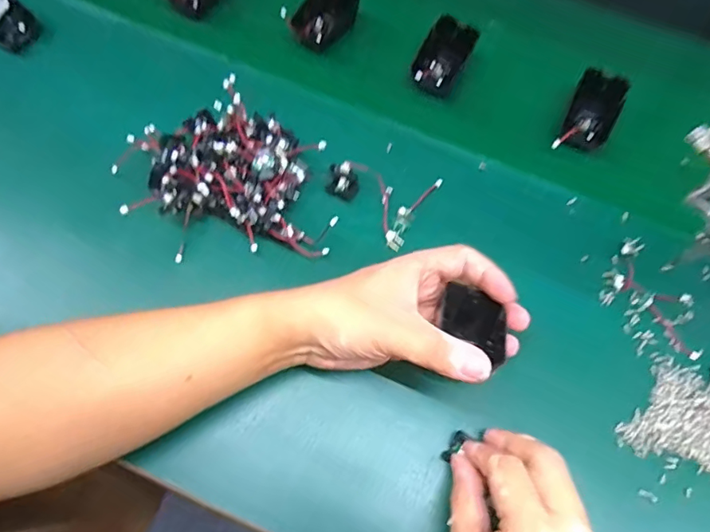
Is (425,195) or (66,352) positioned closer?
(66,352)

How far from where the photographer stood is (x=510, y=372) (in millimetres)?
392

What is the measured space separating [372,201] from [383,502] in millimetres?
236

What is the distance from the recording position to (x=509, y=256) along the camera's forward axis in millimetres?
431

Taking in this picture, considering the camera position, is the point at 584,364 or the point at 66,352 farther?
the point at 584,364

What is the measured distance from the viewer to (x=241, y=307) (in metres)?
0.338

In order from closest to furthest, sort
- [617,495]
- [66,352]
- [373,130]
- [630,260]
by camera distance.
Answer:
[66,352] → [617,495] → [630,260] → [373,130]

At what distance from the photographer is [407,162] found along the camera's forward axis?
45.2cm

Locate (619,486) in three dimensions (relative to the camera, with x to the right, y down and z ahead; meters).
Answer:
(0.192, 0.160, 0.363)

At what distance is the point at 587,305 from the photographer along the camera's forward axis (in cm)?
41.5

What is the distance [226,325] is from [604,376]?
29.0cm

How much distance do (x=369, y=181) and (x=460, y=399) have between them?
19.4 cm

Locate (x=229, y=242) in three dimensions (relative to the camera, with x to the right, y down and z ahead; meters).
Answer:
(-0.105, -0.019, 0.426)

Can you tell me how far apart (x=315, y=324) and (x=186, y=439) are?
0.440ft

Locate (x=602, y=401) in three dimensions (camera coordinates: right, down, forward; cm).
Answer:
(19.0, 10.4, 38.6)

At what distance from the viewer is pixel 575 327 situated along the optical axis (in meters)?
0.409

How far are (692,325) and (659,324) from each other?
27 mm

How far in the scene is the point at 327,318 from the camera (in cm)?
33.0

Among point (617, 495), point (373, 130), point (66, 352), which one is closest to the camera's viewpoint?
point (66, 352)

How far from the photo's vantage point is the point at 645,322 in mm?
406

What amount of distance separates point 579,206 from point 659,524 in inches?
9.98

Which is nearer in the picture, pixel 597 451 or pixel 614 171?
pixel 597 451

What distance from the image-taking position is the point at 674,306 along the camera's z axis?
0.411m
